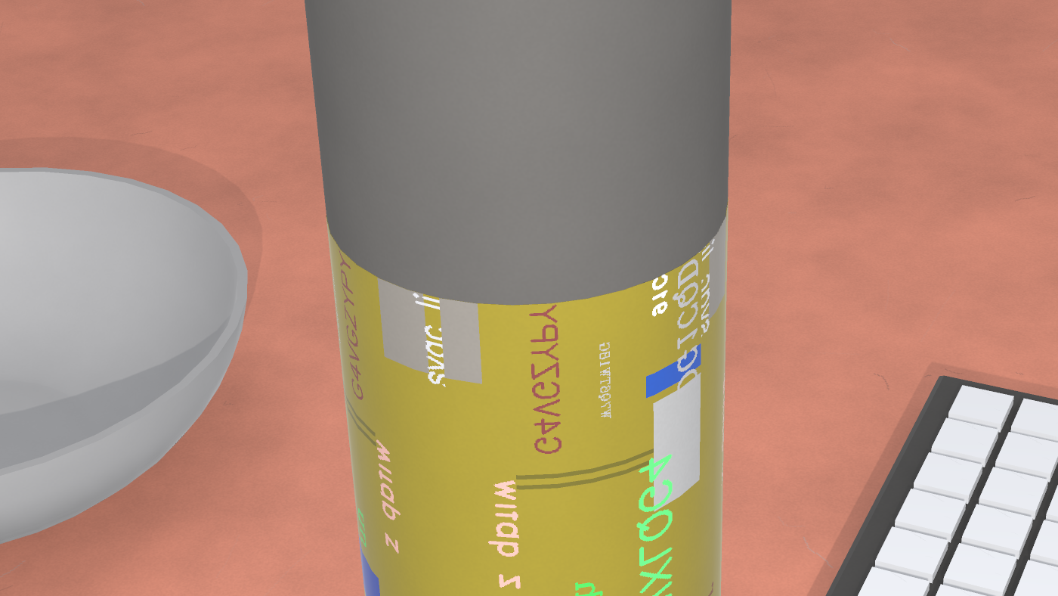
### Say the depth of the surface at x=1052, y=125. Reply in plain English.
Approximately 31.3 inches.

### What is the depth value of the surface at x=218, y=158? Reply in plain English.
It's roughly 31.4 inches from the lens.

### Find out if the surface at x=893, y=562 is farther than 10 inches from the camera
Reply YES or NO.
YES

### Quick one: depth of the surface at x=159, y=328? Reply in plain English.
Roughly 25.7 inches from the viewpoint.

